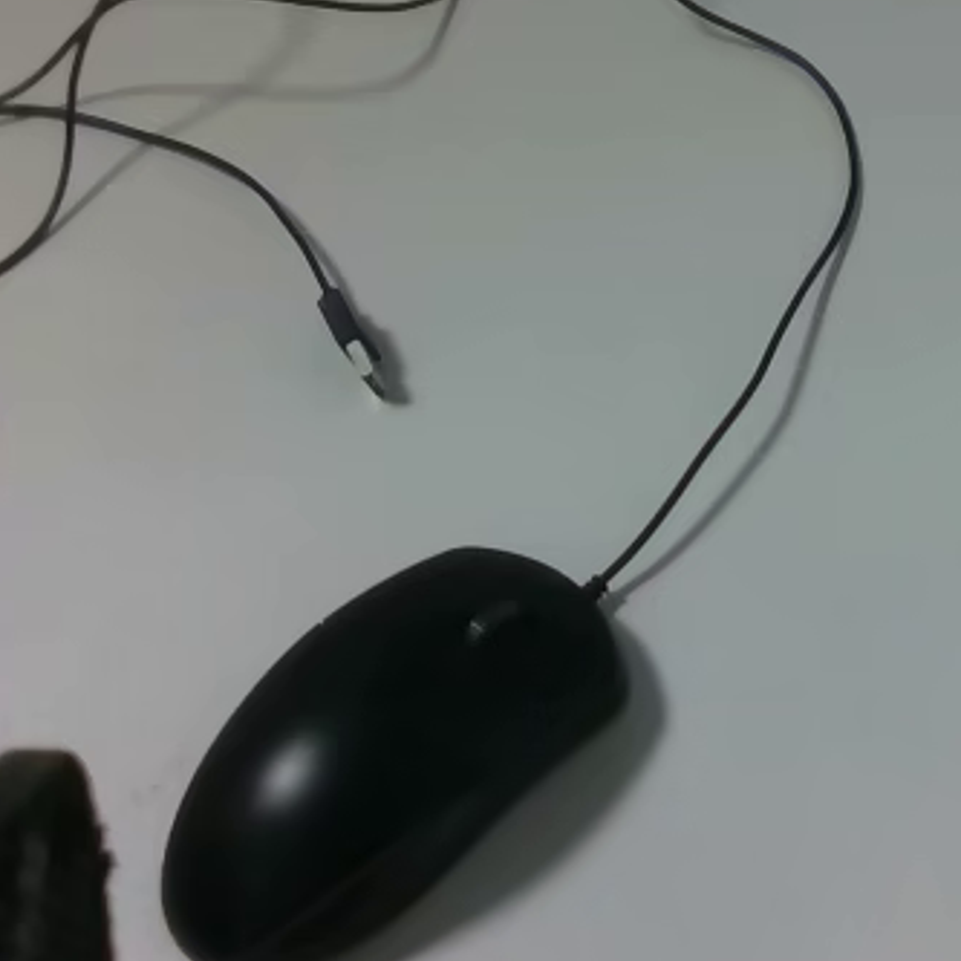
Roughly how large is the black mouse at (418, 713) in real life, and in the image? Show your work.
Actual span ≈ 11.0 cm
Edges: (177, 937), (564, 578)
Span in the image = √((564 - 177)² + (937 - 578)²) = 528 px
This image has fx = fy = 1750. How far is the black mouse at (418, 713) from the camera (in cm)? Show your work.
Depth = focal length × actual span / span in the image = 1750 × 11.0 / 528 = 36.5 cm
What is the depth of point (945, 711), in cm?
41.1
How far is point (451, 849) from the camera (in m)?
0.377
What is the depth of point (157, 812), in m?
0.403
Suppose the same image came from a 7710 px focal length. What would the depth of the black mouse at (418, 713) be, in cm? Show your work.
Depth = focal length × actual span / span in the image = 7710 × 11.0 / 528 = 160.6 cm
